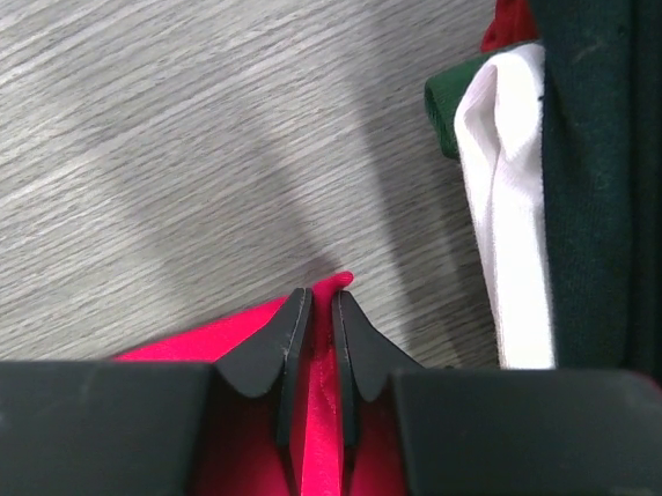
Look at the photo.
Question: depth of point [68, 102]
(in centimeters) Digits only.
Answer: 14.2

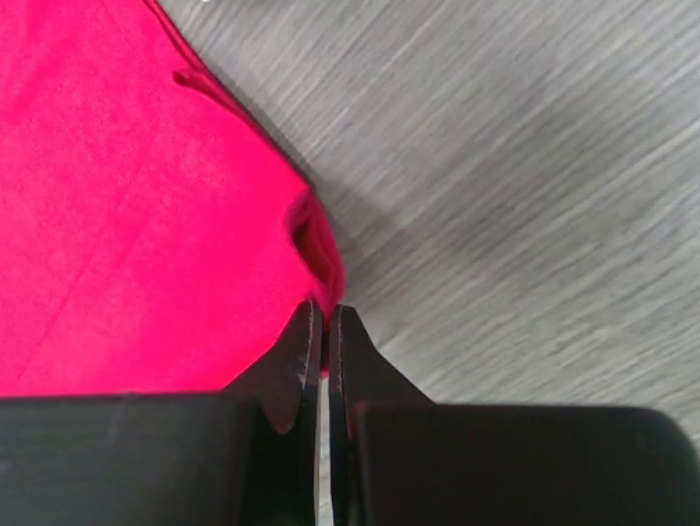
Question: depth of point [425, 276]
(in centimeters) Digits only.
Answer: 17.5

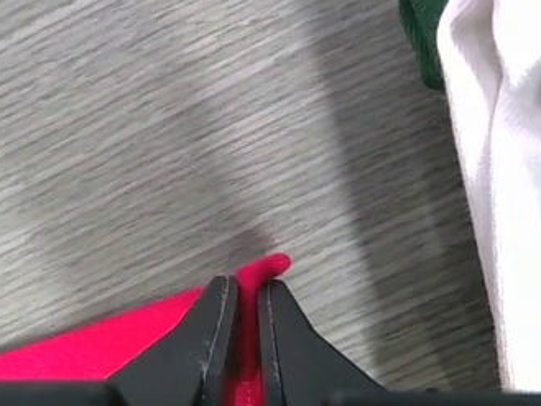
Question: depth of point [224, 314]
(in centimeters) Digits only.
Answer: 11.9

